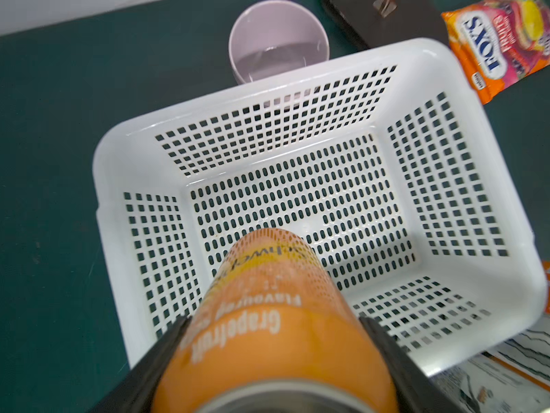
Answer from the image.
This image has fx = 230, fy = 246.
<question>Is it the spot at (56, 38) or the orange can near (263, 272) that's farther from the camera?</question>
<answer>The spot at (56, 38)</answer>
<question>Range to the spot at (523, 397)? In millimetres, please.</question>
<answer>Around 166 mm</answer>
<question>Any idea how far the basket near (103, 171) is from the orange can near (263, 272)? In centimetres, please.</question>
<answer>Around 19 cm</answer>
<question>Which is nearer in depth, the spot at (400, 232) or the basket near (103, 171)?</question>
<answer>The basket near (103, 171)</answer>
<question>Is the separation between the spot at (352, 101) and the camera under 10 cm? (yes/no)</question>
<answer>No</answer>
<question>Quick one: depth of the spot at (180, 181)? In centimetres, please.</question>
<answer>Around 28 cm</answer>
